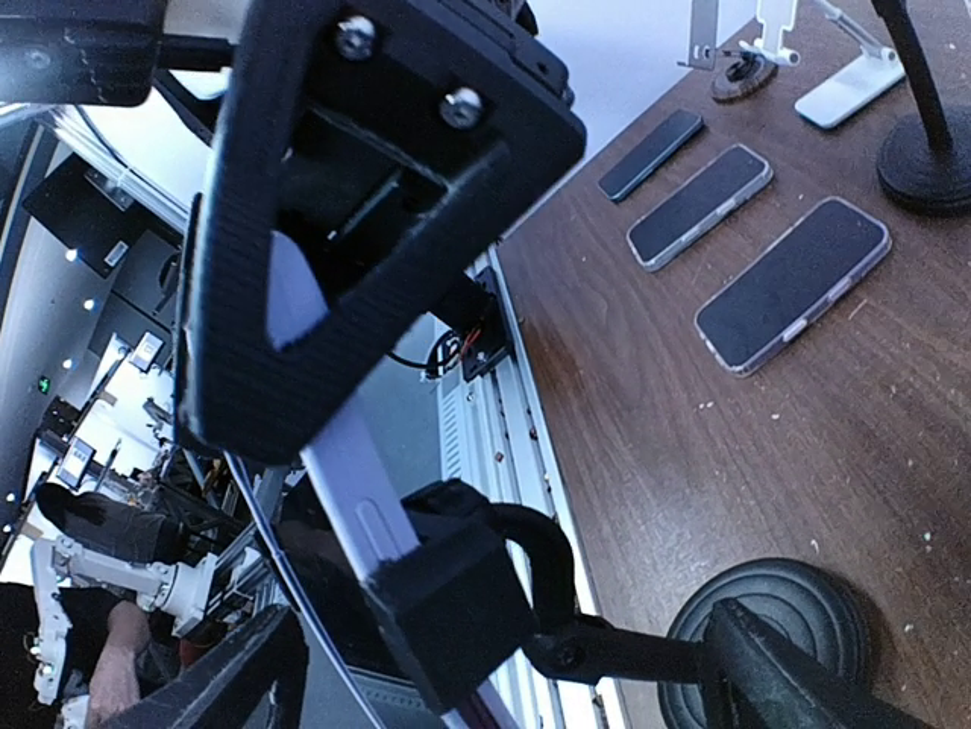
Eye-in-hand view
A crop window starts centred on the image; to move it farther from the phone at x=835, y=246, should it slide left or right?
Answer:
left
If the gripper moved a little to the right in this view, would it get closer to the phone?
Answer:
yes
